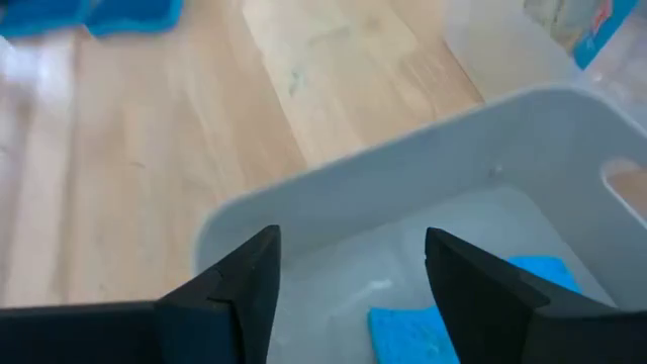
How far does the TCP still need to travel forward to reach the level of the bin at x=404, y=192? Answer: Around 3.1 in.
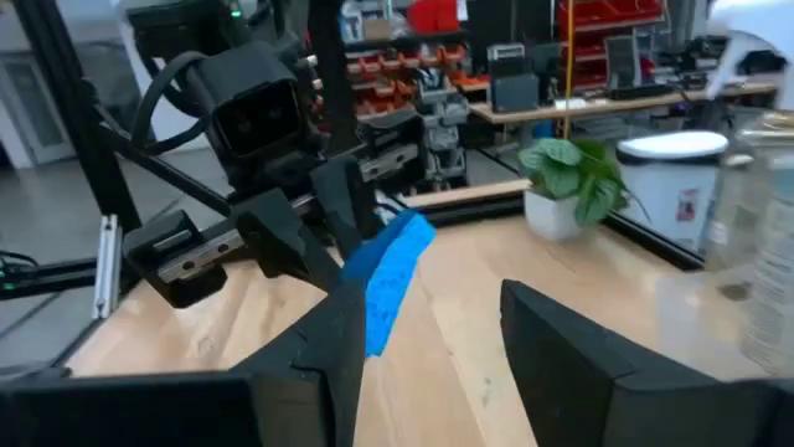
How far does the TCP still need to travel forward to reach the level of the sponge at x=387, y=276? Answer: Around 1.5 in.
